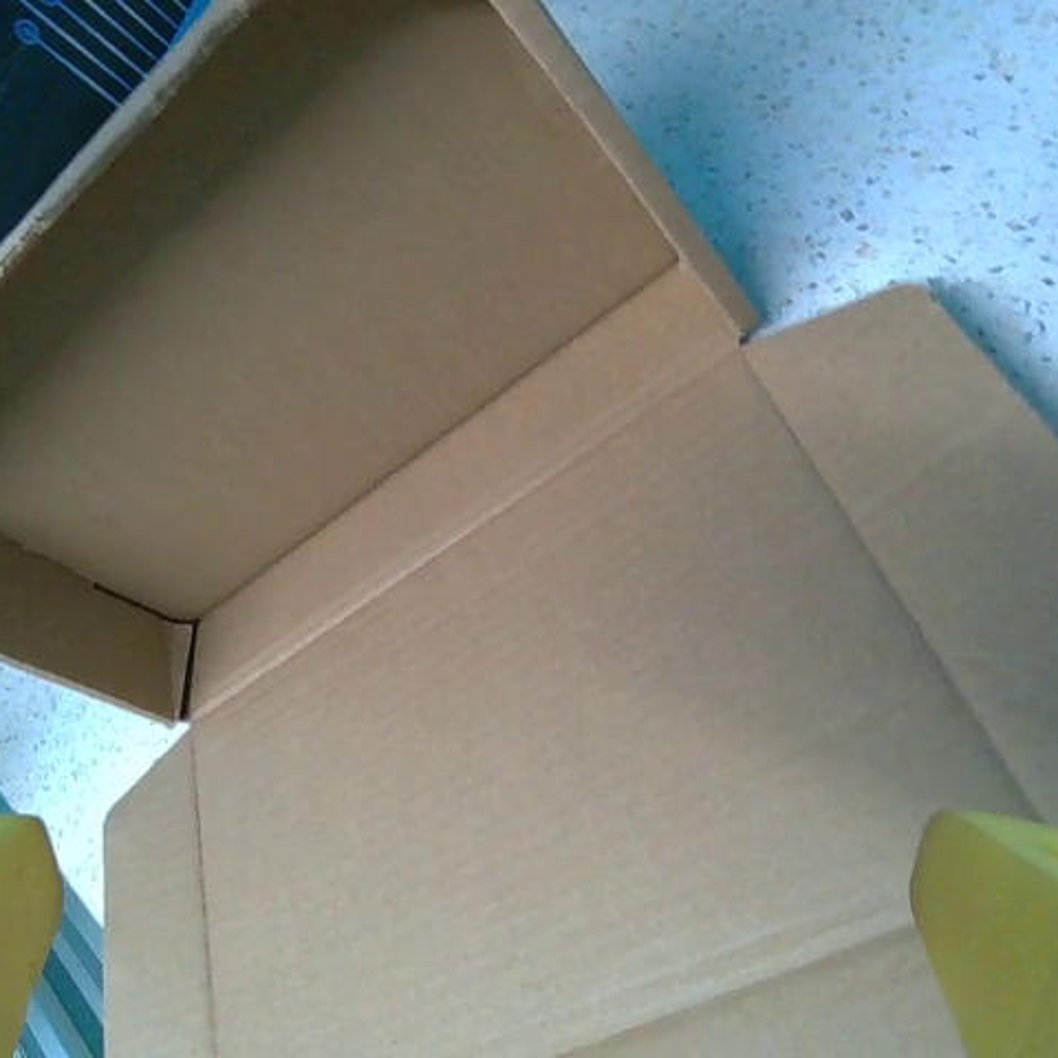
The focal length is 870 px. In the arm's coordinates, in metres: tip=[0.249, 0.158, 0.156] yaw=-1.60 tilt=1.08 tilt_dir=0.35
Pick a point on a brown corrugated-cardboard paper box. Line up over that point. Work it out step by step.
Brown corrugated-cardboard paper box: pixel (587, 627)
Where the gripper would land: (851, 933)
Offset right in the image ≈ -0.061 m
Offset up in the image ≈ 0.091 m
Image right, in the arm's axes = (cos(yaw), sin(yaw)) = (cos(-1.60), sin(-1.60)) = (-0.029, -1.000)
Image up, in the arm's axes = (-sin(yaw), cos(yaw)) = (1.000, -0.029)
Move = offset right * image right + offset up * image up = -0.061 * (-0.029, -1.000) + 0.091 * (1.000, -0.029) = (0.093, 0.058) m
Target = tip + move = (0.249, 0.158) + (0.093, 0.058) = (0.342, 0.216) m
Distance to move = sqrt(0.093^2 + 0.058^2) = 0.110 m
Lined up to begin with (within 0.02 m)? 0.110 >= 0.02, so no
